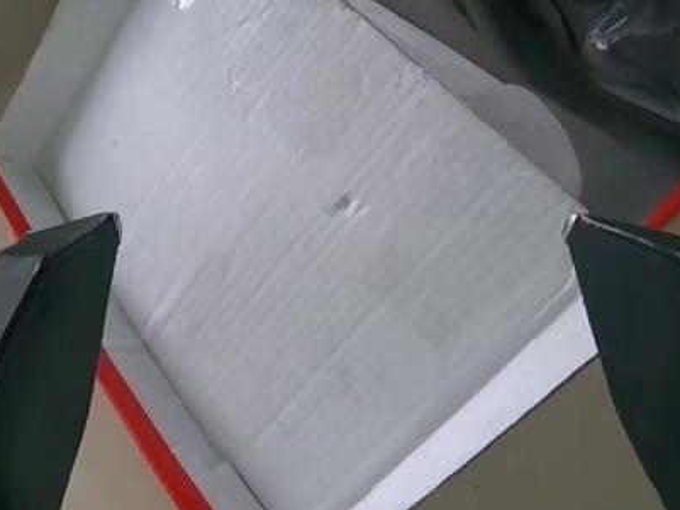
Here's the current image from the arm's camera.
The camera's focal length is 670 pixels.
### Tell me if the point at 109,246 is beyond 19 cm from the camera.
No

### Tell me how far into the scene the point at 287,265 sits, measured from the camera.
Approximately 21.3 cm

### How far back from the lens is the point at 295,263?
Approximately 21.2 cm

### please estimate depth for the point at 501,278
Approximately 18.2 cm

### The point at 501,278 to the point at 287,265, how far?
Approximately 6.7 cm

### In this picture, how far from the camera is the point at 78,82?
Approximately 26.1 cm

